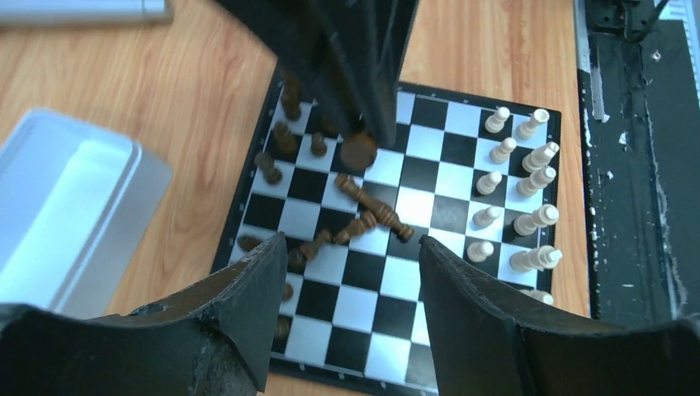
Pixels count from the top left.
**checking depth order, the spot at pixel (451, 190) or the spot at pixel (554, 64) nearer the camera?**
the spot at pixel (451, 190)

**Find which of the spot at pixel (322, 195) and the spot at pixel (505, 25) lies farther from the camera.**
the spot at pixel (505, 25)

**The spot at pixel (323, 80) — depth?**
14.5 centimetres

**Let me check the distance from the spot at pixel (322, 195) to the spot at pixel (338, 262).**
6.1 centimetres

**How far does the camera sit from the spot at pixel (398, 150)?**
33.0 centimetres

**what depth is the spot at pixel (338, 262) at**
30.1 centimetres

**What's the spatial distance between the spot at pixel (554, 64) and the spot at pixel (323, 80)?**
33.7 centimetres

